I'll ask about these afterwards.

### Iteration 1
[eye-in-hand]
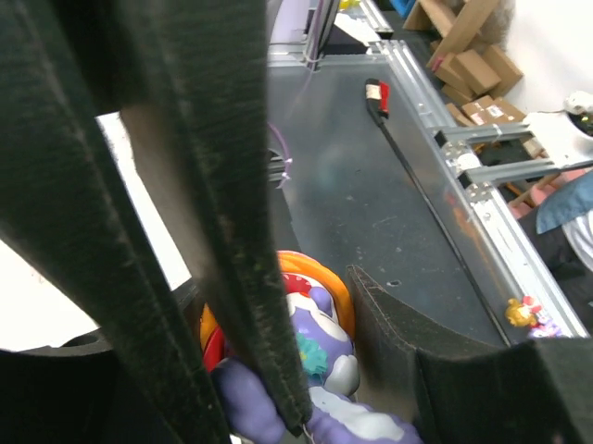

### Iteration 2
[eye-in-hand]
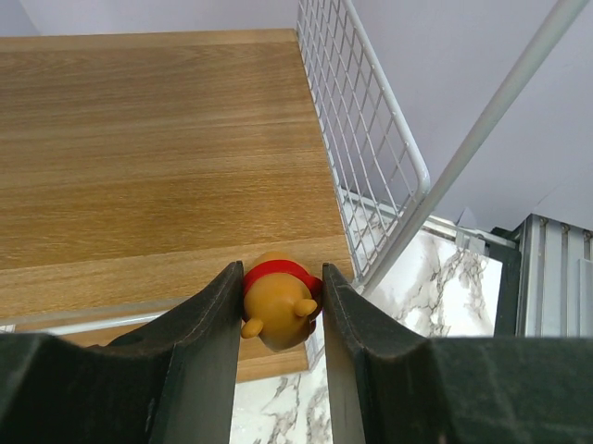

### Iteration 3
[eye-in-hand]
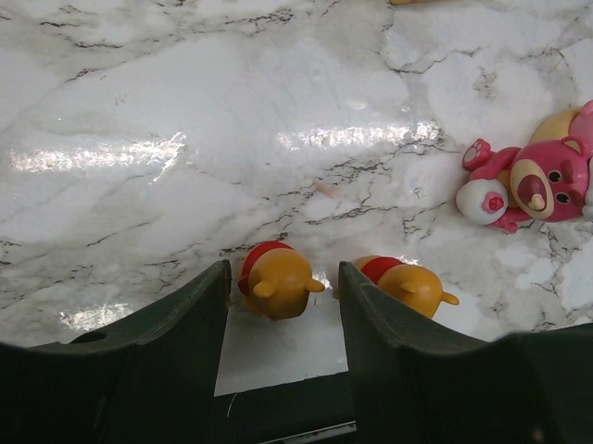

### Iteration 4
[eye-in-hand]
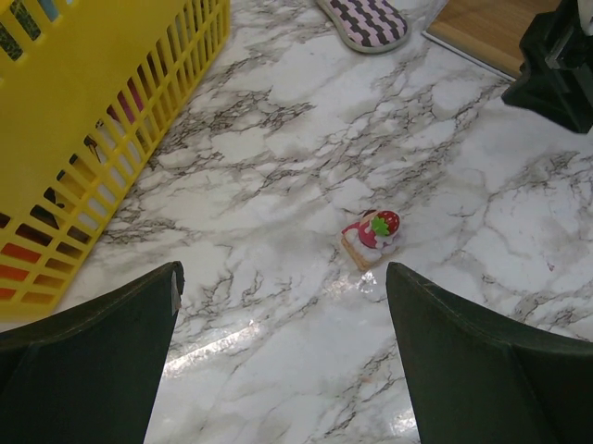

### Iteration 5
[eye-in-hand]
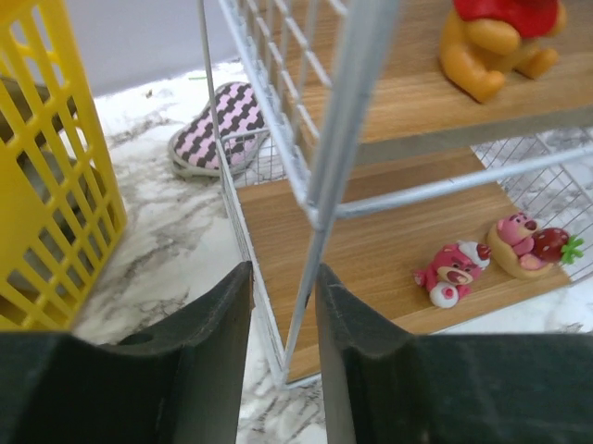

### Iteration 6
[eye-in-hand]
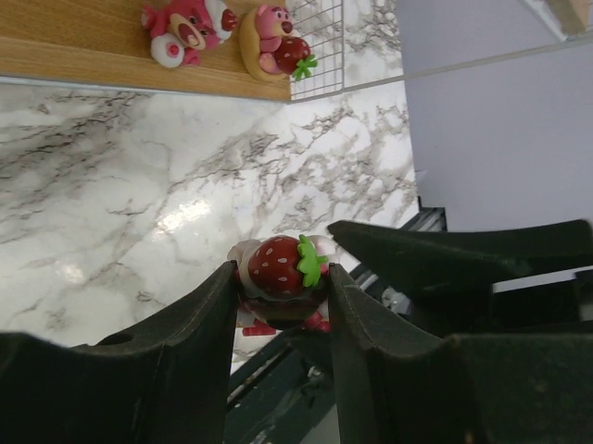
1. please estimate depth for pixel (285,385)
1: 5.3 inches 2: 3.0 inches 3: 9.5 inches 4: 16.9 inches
4: 16.9 inches
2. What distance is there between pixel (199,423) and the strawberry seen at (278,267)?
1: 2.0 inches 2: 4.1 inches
1: 2.0 inches
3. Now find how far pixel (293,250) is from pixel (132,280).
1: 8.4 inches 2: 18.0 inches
1: 8.4 inches
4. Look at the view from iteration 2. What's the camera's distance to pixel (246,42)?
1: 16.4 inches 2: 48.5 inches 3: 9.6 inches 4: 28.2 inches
3: 9.6 inches
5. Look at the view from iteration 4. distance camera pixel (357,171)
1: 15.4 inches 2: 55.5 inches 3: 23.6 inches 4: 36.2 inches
1: 15.4 inches
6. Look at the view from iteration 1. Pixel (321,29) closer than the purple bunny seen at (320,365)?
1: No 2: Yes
1: No
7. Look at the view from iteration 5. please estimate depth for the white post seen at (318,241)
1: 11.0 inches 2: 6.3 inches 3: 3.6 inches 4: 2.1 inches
3: 3.6 inches
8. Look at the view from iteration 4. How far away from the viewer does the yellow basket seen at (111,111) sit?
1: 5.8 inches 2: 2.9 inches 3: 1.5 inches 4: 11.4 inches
4: 11.4 inches
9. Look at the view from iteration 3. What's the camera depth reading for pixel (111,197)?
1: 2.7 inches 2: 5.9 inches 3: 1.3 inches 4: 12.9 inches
2: 5.9 inches
